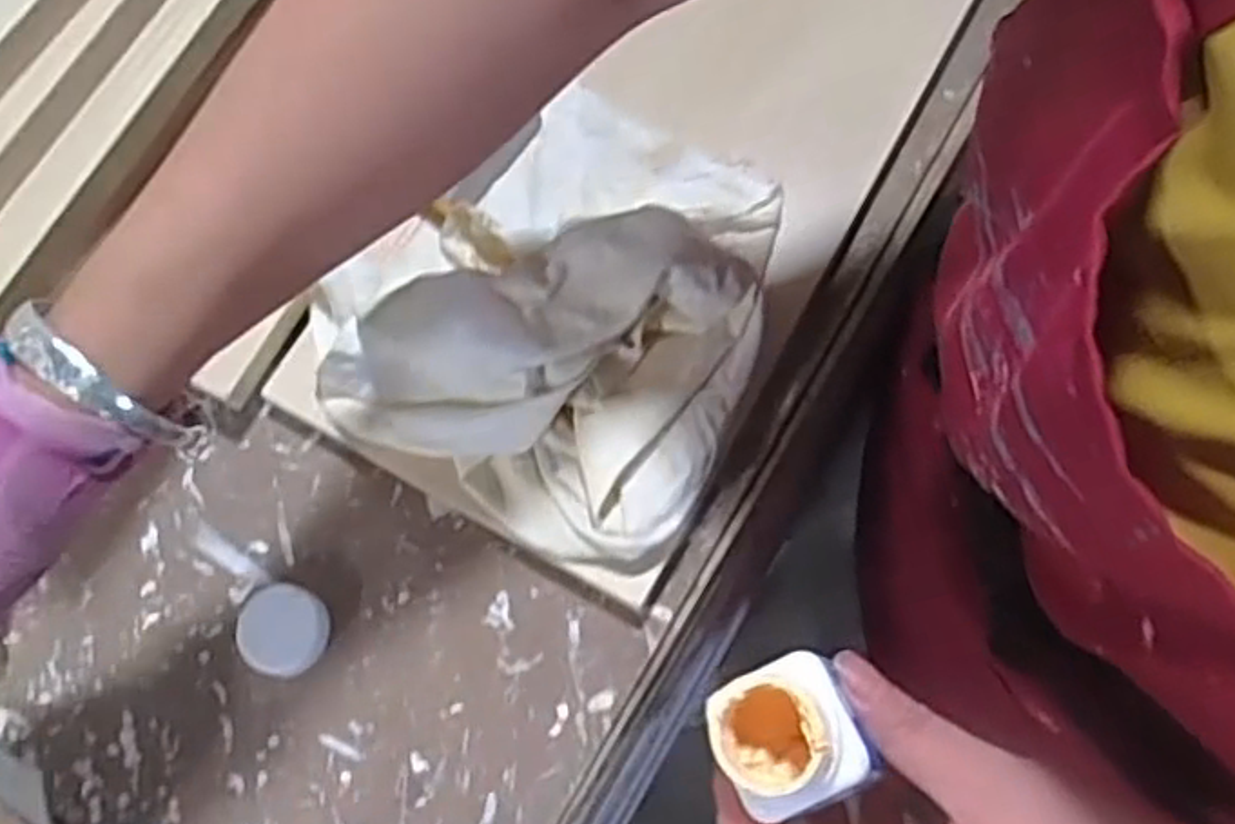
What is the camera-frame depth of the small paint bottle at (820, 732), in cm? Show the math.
Opposite edges: (753, 670), (821, 808)
True size across the line of sight ~ 4.5 cm
Size in the image = sqrt((821 - 753)**2 + (808 - 670)**2) = 154 px
Focal length ~ 1060 px
Depth = focal length * true size / size in the image = 1060 * 4.5 / 154 = 31.0 cm
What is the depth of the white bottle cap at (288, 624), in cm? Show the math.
Opposite edges: (281, 581), (281, 679)
True size across the line of sight ~ 4.1 cm
Size in the image = 679 - 581 = 98 px
Depth = focal length * true size / size in the image = 1060 * 4.1 / 98 = 44.3 cm
